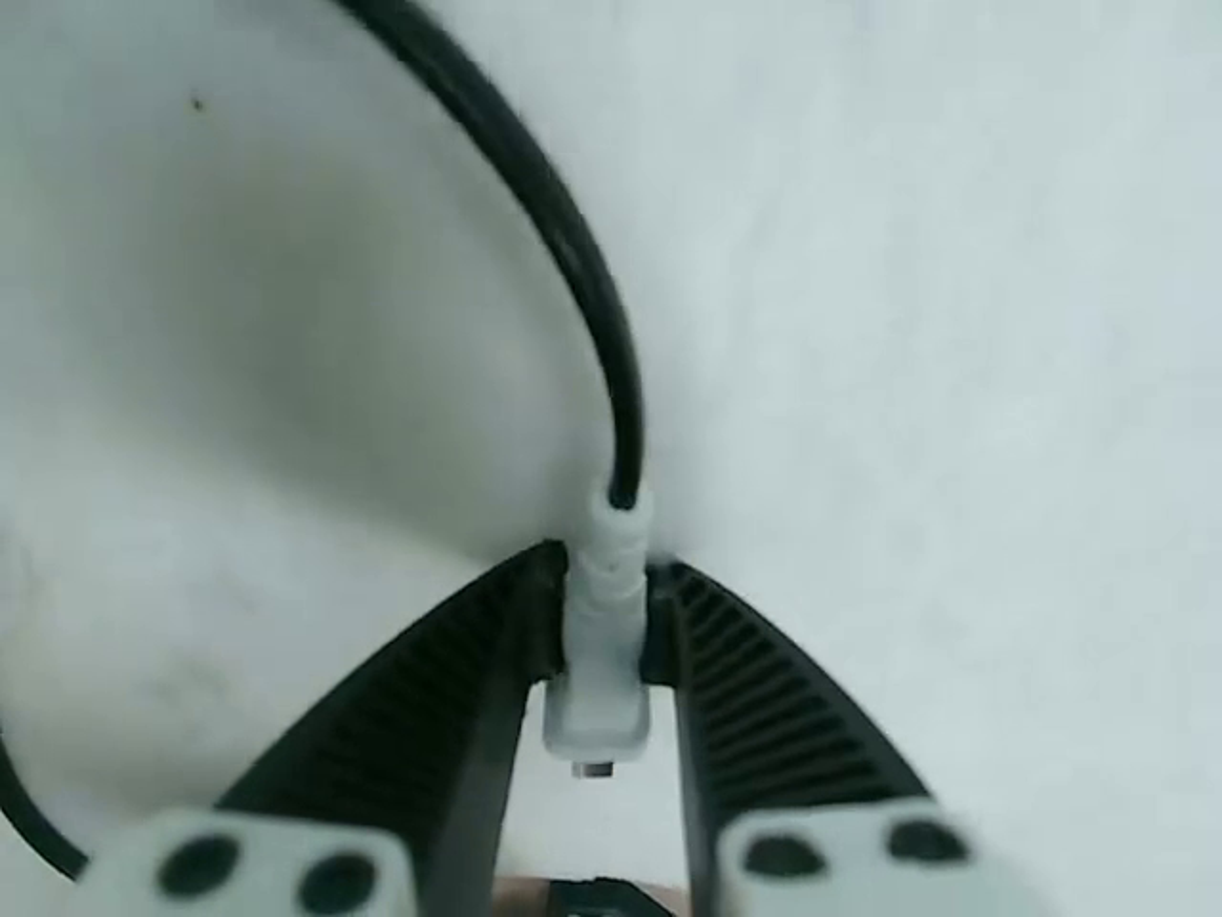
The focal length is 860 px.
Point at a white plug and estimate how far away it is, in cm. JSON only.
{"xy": [596, 661], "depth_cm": 12.4}
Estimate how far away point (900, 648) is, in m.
0.134
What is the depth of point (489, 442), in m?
0.116
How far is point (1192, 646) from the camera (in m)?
0.129
